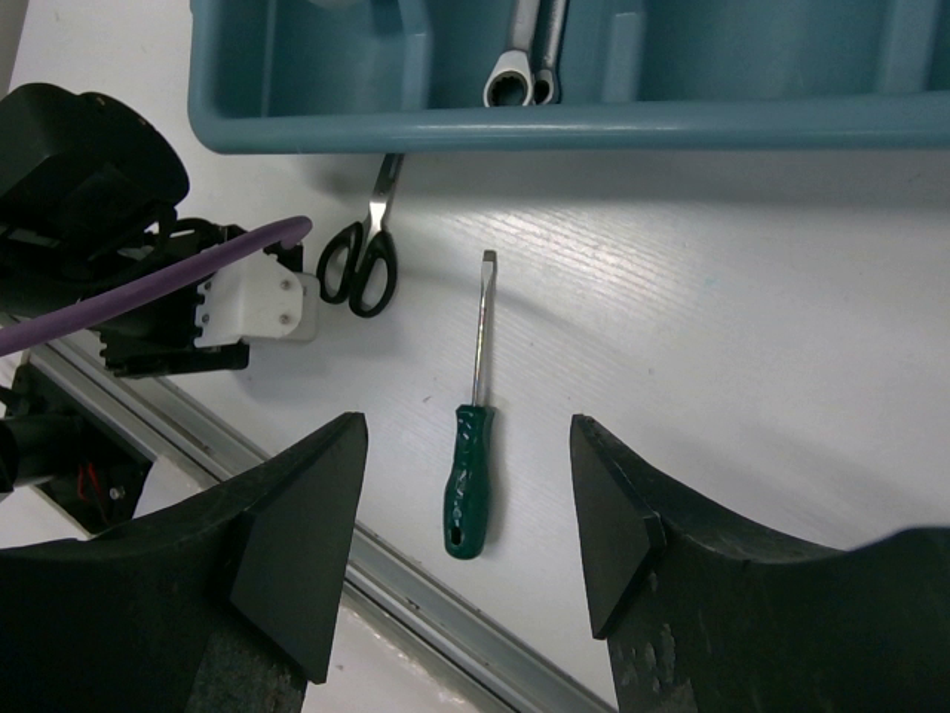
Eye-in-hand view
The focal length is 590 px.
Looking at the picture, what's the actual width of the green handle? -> About 1.0 inches
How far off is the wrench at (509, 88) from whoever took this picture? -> About 13.8 inches
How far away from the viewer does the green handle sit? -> About 14.3 inches
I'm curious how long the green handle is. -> About 3.8 inches
